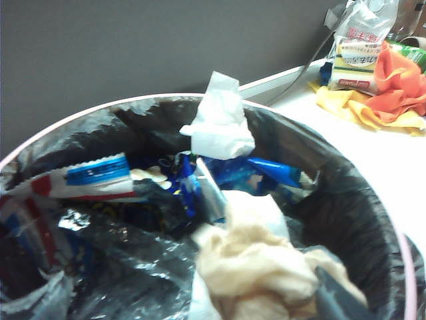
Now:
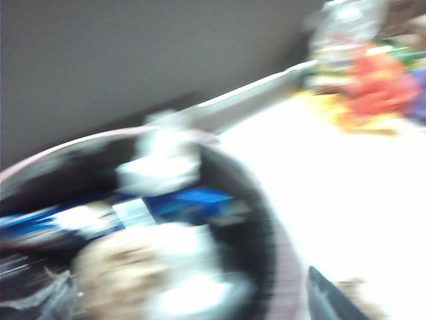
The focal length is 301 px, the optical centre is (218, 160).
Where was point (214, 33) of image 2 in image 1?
[243, 18]
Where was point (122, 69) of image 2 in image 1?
[149, 47]
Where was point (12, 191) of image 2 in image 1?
[59, 145]
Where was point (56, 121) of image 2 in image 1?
[76, 98]
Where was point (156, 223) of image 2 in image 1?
[221, 190]
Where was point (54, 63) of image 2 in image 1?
[82, 33]
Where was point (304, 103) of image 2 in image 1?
[326, 98]
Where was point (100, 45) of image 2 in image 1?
[130, 19]
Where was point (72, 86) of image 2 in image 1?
[97, 61]
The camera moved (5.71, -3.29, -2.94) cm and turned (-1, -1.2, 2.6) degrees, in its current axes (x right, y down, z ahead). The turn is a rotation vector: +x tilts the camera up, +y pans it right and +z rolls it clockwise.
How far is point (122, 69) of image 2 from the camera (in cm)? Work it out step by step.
Same point in image 1: (149, 47)
Lens distortion: small
Corrected for the turn = (149, 47) rotated by (1, 1.2, -2.6) degrees = (150, 45)
Shift in x = 150 - 122 = 28 px
Pixels from centre = 150 - 218 = -68 px
Depth = (focal length * move right - pixels from centre * move ahead) / shift = (301 * 5.71 - (-68) * (-2.94)) / 28 = (1718.71 - 199.92) / 28 = 1518.79 / 28 = 54.2 cm
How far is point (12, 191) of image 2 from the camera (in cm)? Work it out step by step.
Same point in image 1: (59, 145)
Lens distortion: small
Corrected for the turn = (59, 145) rotated by (1, 1.2, -2.6) degrees = (66, 147)
Shift in x = 66 - 12 = 54 px
Pixels from centre = 66 - 218 = -152 px
Depth = (focal length * move right - pixels from centre * move ahead) / shift = (301 * 5.71 - (-152) * (-2.94)) / 54 = (1718.71 - 446.88) / 54 = 1271.83 / 54 = 23.6 cm
